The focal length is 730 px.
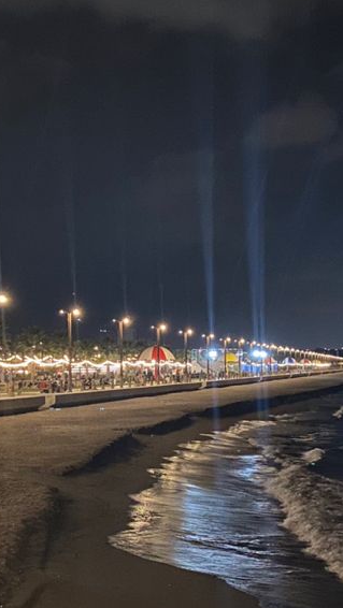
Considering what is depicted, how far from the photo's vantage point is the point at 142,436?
1248 inches

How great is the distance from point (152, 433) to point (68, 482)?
1523cm

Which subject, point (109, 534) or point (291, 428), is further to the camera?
point (291, 428)

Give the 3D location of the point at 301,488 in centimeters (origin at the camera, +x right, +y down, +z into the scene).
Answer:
(373, 534, 2038)

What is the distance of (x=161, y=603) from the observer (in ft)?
30.7

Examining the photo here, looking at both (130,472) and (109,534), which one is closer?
(109,534)

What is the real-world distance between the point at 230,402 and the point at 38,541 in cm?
4970

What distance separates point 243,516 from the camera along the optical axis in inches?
635

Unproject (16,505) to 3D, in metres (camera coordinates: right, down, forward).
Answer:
(-3.15, 4.13, 14.34)

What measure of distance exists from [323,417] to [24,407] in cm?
2262

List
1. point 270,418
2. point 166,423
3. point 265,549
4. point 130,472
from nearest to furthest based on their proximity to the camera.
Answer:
point 265,549
point 130,472
point 166,423
point 270,418

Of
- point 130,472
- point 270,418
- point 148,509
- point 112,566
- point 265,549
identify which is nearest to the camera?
point 112,566

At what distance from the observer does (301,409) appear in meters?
61.6

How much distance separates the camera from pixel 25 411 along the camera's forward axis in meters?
43.0

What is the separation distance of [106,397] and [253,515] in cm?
4408

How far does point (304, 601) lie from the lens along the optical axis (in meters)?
9.98

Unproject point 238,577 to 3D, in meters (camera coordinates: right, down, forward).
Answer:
(1.05, 4.30, 10.96)

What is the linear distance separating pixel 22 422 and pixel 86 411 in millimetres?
9400

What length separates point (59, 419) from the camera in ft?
123

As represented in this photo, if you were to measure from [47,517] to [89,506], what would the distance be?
6.96ft

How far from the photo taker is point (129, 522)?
572 inches

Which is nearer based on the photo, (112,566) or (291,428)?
(112,566)

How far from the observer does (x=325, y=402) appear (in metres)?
75.2
